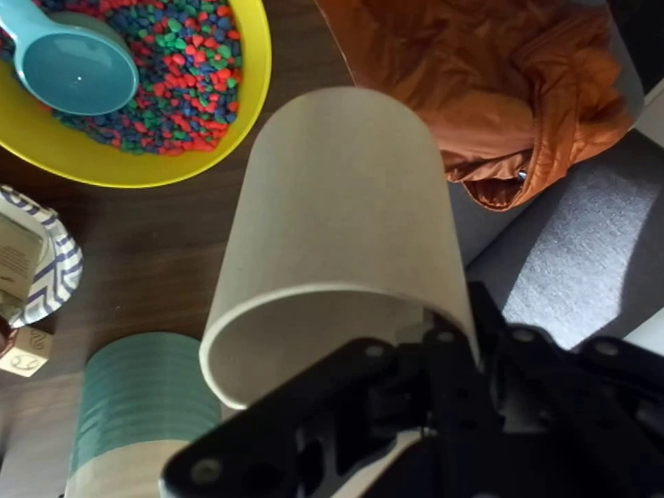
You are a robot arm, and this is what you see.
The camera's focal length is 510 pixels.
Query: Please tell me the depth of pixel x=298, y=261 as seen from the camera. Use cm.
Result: Around 13.7 centimeters.
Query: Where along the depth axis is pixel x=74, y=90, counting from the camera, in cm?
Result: Around 31.9 centimeters.
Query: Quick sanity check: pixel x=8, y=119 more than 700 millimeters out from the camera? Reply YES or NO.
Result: NO.
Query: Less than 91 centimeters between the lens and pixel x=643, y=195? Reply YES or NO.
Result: NO.
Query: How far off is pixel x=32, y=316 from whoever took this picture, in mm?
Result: Around 430 millimeters.
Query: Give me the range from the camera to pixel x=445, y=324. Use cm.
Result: Around 13.4 centimeters.
